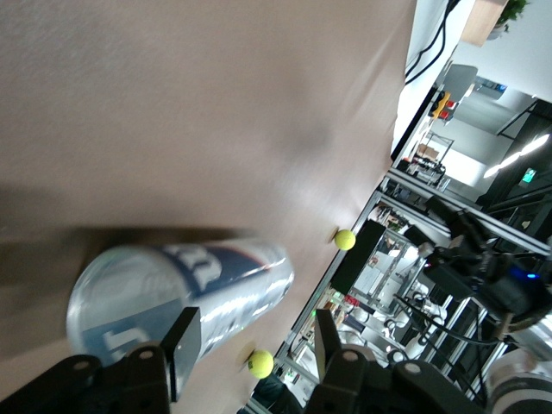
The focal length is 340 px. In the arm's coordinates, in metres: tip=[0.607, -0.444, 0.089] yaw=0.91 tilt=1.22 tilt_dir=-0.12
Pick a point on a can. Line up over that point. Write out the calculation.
Can: at (131, 293)
Spot straight below the gripper: (196, 292)
Error right in the picture ≈ -0.020 m
Error up in the picture ≈ 0.008 m
Picture right, in the arm's axes = (cos(yaw), sin(yaw)) = (cos(0.91), sin(0.91)) = (0.614, 0.790)
Picture up, in the arm's axes = (-sin(yaw), cos(yaw)) = (-0.790, 0.614)
Move = error right * picture right + error up * picture up = -0.020 * (0.614, 0.790) + 0.008 * (-0.790, 0.614) = (-0.019, -0.011) m
Goal = tip + move = (0.607, -0.444) + (-0.019, -0.011) = (0.588, -0.455) m
Length of the move = sqrt((-0.019)^2 + (-0.011)^2) = 0.022 m
Lined up before the move (within 0.02 m)? 0.022 >= 0.02, so no
